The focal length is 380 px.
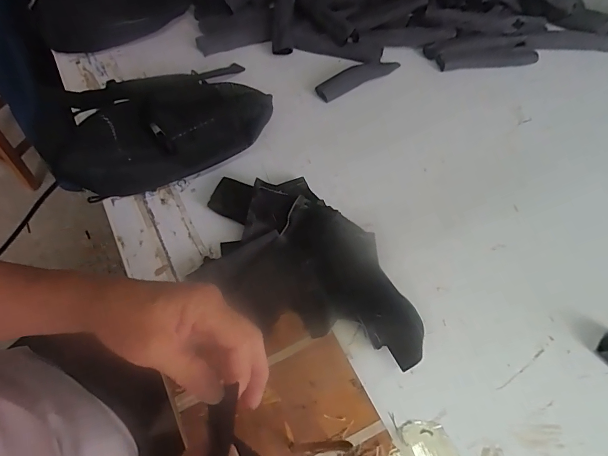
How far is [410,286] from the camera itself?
468 millimetres

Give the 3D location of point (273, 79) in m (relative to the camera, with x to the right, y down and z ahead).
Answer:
(-0.054, -0.238, 0.615)

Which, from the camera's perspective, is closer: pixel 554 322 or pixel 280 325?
pixel 280 325

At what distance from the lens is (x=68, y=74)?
608mm

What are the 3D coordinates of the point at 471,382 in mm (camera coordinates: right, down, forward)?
(172, 163, 423)

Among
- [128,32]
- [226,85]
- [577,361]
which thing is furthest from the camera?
[128,32]

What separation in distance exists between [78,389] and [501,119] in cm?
67.0

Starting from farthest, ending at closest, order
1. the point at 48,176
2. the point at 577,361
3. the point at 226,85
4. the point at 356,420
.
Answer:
1. the point at 48,176
2. the point at 226,85
3. the point at 577,361
4. the point at 356,420

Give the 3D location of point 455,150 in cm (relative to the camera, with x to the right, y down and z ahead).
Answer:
(21.1, -11.0, 57.9)

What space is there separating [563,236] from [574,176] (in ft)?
0.35

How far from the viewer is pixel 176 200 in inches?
19.55

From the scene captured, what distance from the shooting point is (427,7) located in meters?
0.65

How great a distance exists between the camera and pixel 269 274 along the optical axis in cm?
43.0

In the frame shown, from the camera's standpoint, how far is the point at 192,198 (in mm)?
500

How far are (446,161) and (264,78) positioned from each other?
30.5 cm

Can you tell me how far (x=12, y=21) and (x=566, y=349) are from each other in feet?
3.48

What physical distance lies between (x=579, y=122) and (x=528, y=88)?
0.09 m

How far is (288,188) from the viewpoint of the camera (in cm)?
49.5

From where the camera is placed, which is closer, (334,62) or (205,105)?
(205,105)

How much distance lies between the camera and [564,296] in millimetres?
488

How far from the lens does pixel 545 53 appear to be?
0.68m

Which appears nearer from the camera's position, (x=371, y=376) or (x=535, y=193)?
(x=371, y=376)

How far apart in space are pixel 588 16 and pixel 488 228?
47.6 cm
